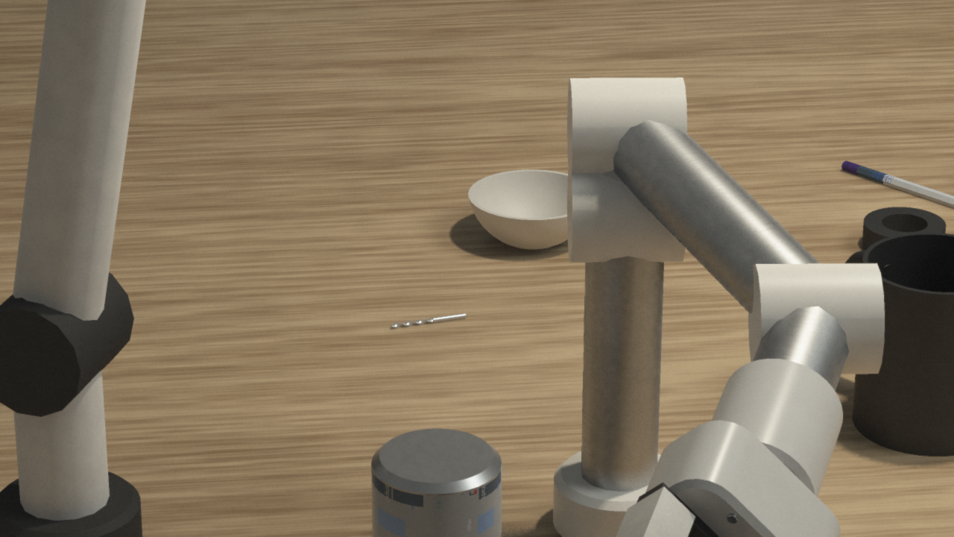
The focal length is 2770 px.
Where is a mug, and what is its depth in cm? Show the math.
Pixel: (912, 347)
Edge pixels: (899, 235), (899, 451)
Size in pixels = 451 - 235 = 216 px
Actual size ≈ 13.3 cm
Distance from the camera = focal length · actual size / size in pixels = 2770 · 13.3 / 216 = 170.6 cm
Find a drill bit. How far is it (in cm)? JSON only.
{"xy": [431, 320], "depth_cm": 182.1}
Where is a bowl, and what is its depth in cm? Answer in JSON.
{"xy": [523, 207], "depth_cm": 197.2}
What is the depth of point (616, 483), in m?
1.542
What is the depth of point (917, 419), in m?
1.647
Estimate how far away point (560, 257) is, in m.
1.918
